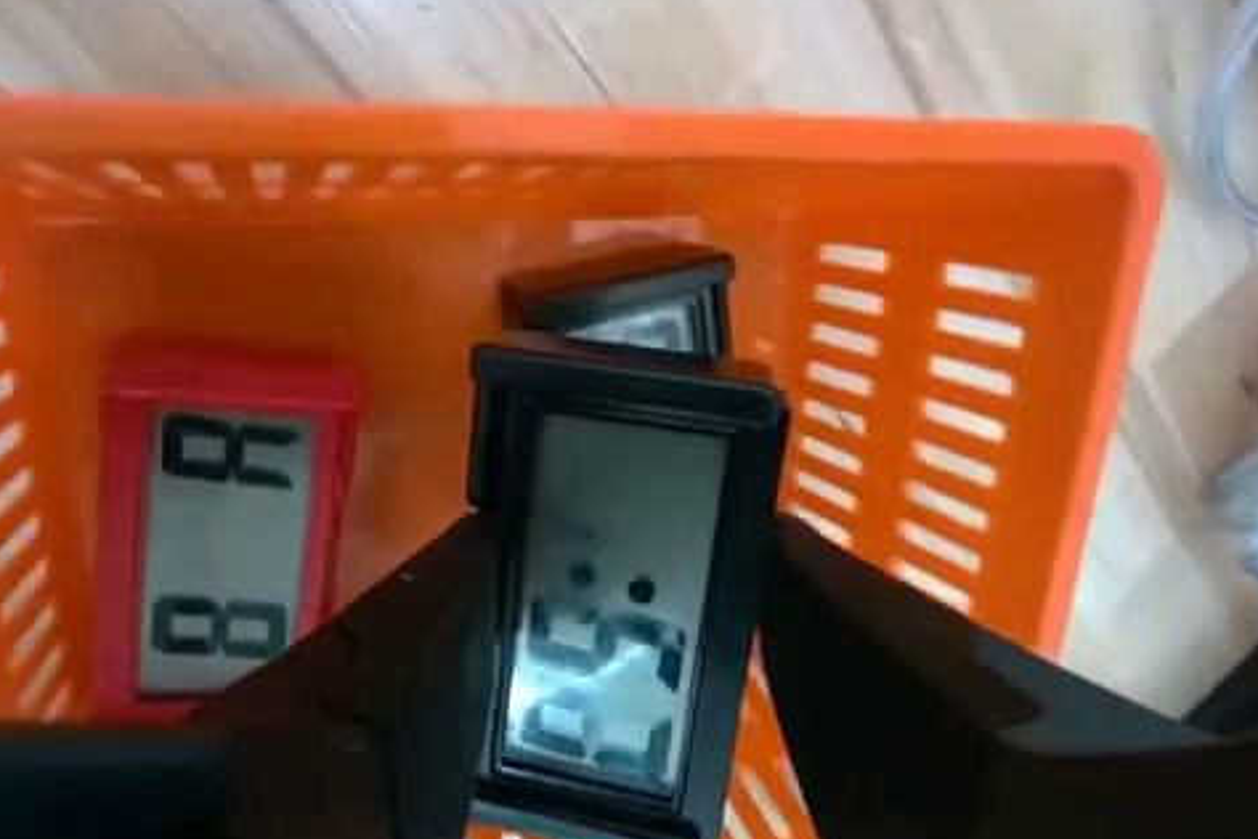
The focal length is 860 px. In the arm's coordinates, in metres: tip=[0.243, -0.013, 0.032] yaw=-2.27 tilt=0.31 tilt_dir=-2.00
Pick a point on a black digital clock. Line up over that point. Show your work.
Black digital clock: at (609, 598)
Where the gripper would land: (625, 549)
Gap right in the picture ≈ -0.005 m
Gap up in the picture ≈ -0.002 m
Picture right, in the arm's axes = (cos(yaw), sin(yaw)) = (cos(-2.27), sin(-2.27)) = (-0.644, -0.765)
Picture up, in the arm's axes = (-sin(yaw), cos(yaw)) = (0.765, -0.644)
Move = gap right × picture right + gap up × picture up = -0.005 × (-0.644, -0.765) + (-0.002) × (0.765, -0.644) = (0.002, 0.005) m
Goal = tip + move = (0.243, -0.013) + (0.002, 0.005) = (0.245, -0.008) m
Distance to move = √(0.002² + 0.005²) = 0.005 m
Lined up before the move (within 0.02 m)? 0.005 < 0.02, so yes
